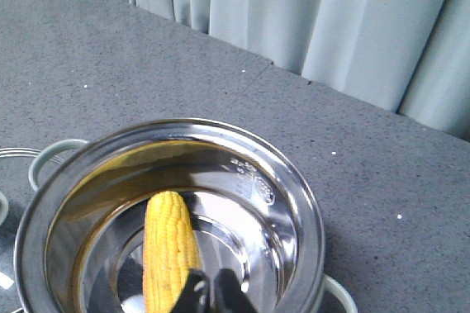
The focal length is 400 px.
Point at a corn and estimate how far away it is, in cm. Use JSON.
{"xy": [169, 244], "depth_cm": 35.9}
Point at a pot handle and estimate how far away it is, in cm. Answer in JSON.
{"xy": [65, 144], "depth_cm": 38.8}
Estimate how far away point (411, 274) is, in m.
0.432
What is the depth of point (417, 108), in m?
0.561
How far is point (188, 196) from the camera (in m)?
0.432
